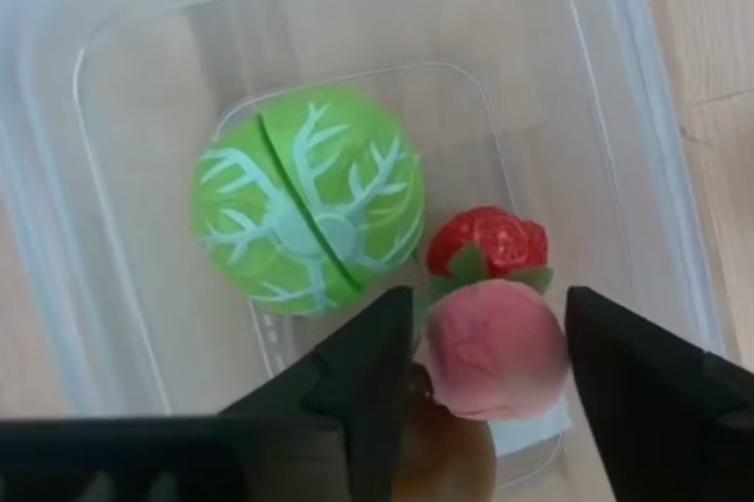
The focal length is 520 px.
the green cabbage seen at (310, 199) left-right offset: 4 centimetres to the left
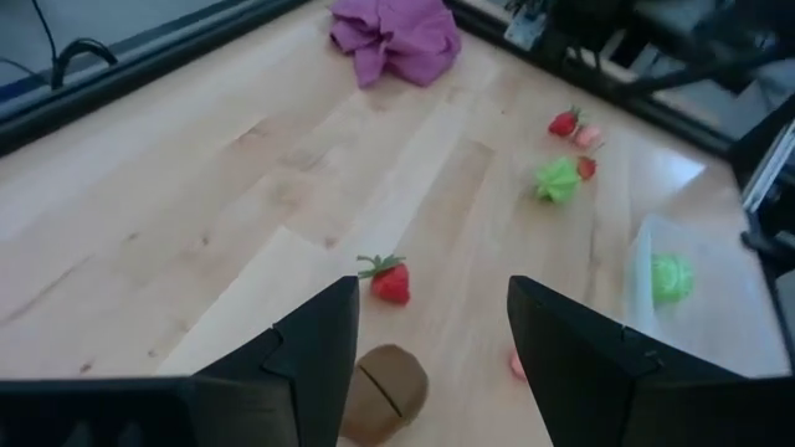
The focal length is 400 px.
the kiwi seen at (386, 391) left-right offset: 2 centimetres to the left
